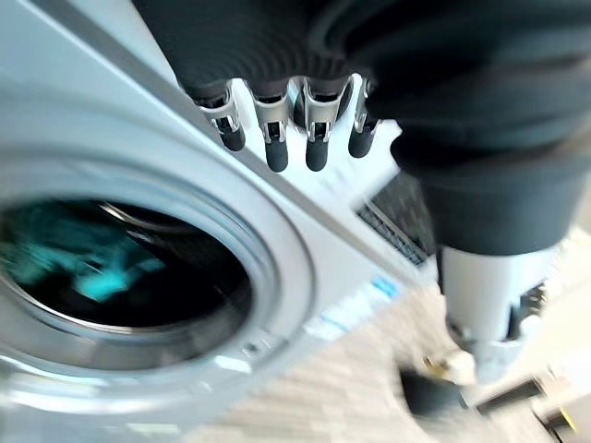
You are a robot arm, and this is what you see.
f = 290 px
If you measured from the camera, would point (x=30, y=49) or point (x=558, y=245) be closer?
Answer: Point (x=558, y=245)
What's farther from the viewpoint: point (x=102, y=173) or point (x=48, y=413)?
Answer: Point (x=48, y=413)
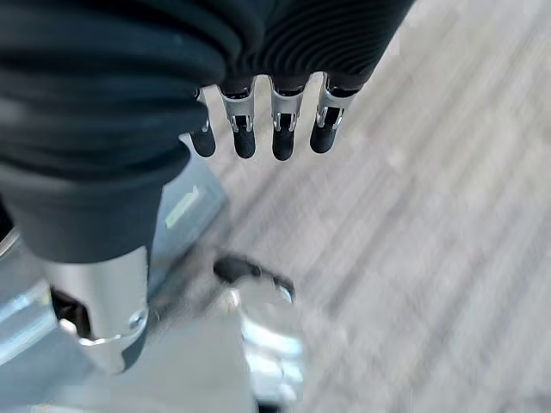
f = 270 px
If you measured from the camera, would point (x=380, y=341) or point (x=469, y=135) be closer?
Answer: Point (x=380, y=341)
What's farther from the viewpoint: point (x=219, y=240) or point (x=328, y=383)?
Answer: Point (x=219, y=240)
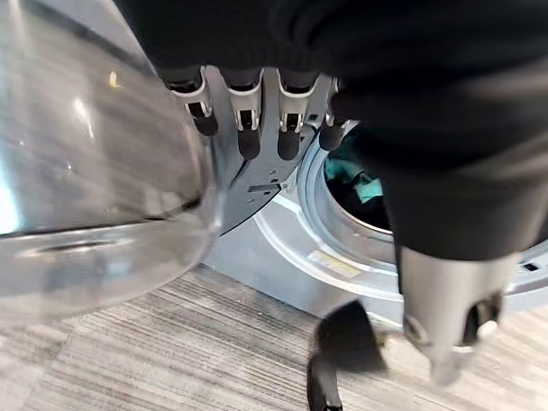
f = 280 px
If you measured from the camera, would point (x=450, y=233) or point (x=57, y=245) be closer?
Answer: Point (x=450, y=233)
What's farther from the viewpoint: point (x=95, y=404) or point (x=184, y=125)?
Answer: Point (x=95, y=404)
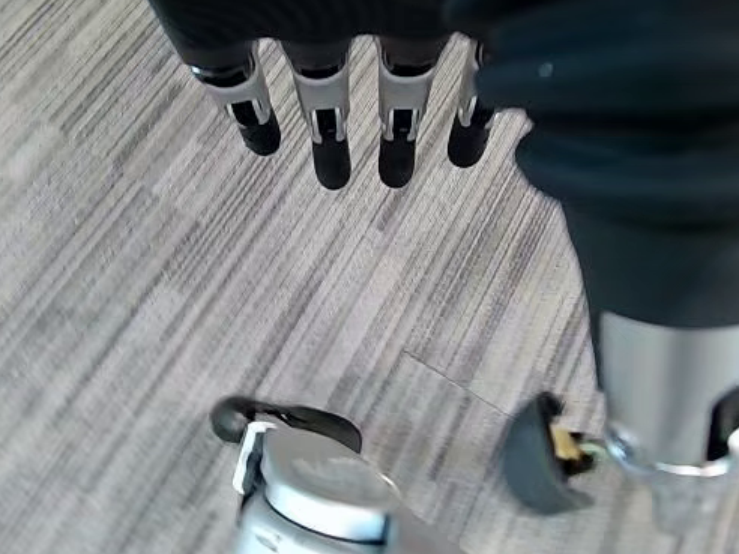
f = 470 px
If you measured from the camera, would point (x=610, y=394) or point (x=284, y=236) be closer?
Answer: Point (x=610, y=394)
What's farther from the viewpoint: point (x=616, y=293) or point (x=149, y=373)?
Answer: Point (x=149, y=373)
